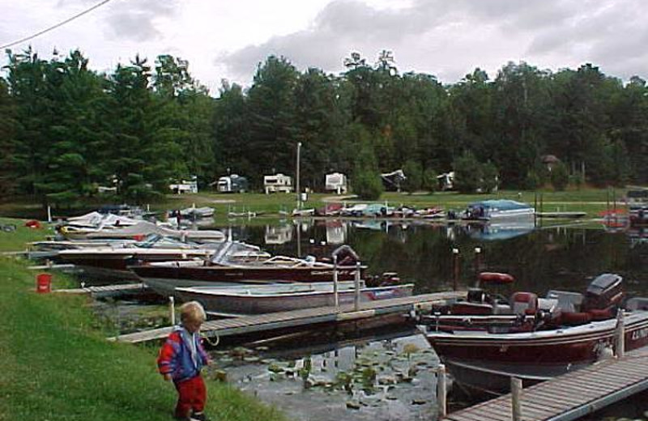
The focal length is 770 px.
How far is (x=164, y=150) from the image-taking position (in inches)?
3140

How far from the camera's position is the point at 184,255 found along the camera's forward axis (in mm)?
27953

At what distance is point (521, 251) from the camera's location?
43.0 meters

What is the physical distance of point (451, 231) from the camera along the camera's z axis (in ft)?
193

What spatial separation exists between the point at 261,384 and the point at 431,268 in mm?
20805

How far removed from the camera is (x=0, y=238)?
126 ft

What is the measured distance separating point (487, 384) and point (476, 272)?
17641 millimetres

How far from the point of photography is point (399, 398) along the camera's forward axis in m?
14.2

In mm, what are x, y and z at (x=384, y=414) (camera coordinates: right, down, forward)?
(1035, 3493, 13258)

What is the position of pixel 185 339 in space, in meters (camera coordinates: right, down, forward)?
(-1.61, 1.50, 8.98)

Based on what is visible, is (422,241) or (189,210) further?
(189,210)

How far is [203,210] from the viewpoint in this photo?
7594cm

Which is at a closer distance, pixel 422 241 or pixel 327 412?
pixel 327 412

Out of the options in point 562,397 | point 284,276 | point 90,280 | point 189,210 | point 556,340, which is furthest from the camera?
point 189,210

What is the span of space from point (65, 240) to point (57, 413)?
3086cm

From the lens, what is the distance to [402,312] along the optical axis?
2141cm

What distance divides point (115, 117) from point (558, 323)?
70603mm

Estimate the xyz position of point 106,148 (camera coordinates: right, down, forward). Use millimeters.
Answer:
(-22043, -6281, 78375)

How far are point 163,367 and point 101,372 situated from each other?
286 cm

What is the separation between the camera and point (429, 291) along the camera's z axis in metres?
27.8

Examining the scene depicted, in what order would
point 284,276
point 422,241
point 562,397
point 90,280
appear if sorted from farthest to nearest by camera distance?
point 422,241, point 90,280, point 284,276, point 562,397

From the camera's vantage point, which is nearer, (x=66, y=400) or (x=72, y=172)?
(x=66, y=400)

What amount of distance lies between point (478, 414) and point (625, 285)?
20.1 meters
